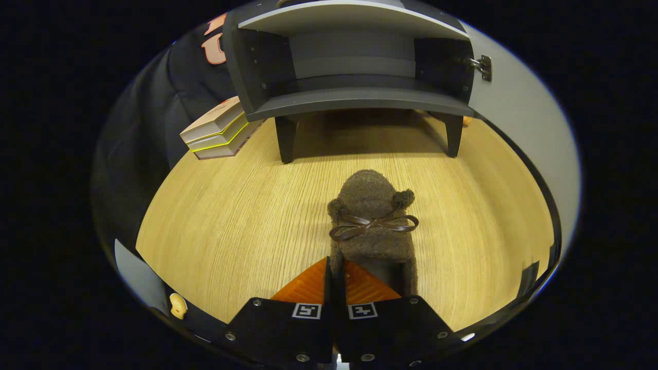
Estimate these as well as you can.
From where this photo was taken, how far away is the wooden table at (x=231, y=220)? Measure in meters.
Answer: 0.225 meters
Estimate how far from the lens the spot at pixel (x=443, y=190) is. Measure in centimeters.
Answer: 21.0 centimeters
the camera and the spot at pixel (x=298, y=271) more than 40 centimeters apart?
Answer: no
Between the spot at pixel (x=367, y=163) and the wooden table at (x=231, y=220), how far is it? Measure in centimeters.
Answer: 24.4 centimeters
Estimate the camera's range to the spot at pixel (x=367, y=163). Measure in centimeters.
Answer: 26.8 centimeters
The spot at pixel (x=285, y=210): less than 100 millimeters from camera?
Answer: no
